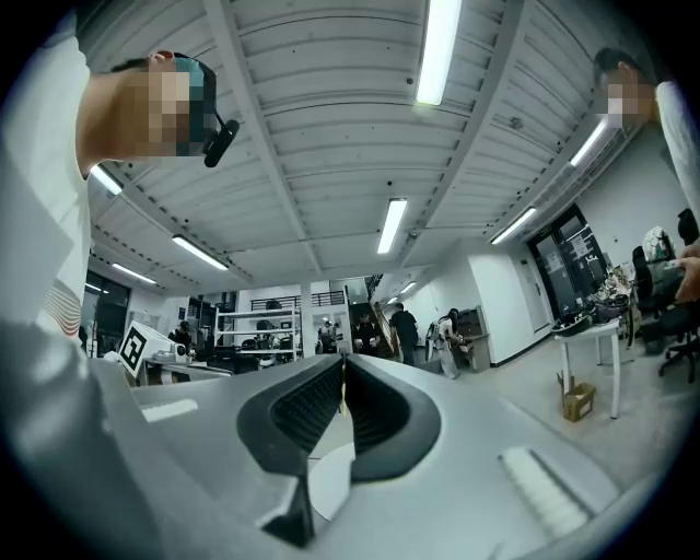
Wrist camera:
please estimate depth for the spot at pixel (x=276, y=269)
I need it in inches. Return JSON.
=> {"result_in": 156.7}
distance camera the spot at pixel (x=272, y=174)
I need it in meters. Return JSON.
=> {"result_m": 1.454}
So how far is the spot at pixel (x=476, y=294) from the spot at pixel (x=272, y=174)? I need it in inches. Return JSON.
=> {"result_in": 164.8}
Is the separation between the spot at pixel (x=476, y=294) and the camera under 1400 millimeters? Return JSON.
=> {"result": false}
